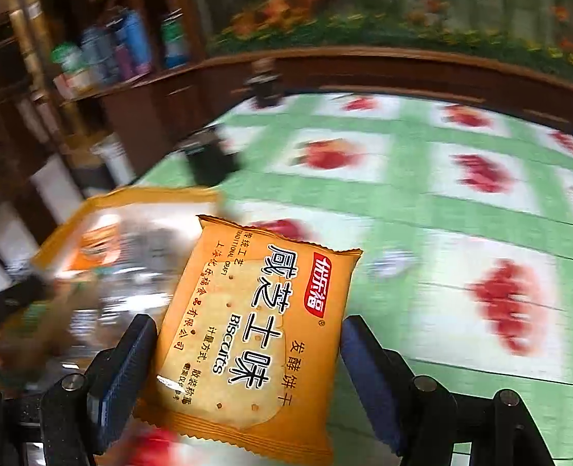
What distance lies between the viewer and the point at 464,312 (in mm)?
210

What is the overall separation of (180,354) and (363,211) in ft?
0.815

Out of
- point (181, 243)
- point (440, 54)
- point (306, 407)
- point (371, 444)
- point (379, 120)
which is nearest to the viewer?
point (306, 407)

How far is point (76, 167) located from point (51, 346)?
7.831 ft

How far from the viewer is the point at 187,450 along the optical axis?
0.158 meters

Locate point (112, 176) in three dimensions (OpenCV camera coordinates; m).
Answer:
(-1.174, -0.394, 1.896)

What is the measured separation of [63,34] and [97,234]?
2033 mm

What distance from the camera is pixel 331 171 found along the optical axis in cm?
37.6

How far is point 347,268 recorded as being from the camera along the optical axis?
0.137 m

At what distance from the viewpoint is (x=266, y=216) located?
0.325 metres

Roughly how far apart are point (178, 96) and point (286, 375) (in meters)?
1.512

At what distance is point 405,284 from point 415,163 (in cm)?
19.3

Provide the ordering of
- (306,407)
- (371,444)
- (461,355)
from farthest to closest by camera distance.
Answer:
(461,355) > (371,444) > (306,407)

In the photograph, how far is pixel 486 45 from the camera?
0.872m

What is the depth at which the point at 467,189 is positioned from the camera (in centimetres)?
32.0

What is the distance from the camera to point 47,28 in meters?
1.211

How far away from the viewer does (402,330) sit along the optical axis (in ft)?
0.689

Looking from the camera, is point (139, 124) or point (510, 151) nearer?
point (510, 151)

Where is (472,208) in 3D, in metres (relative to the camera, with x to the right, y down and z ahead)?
(0.200, -0.026, 0.295)

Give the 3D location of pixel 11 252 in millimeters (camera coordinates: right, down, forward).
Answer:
(-2010, 143, 1667)

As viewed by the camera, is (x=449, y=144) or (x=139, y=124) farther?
(x=139, y=124)

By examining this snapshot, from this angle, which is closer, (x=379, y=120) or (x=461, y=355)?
(x=461, y=355)

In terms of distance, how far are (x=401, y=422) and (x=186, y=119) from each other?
1580 millimetres
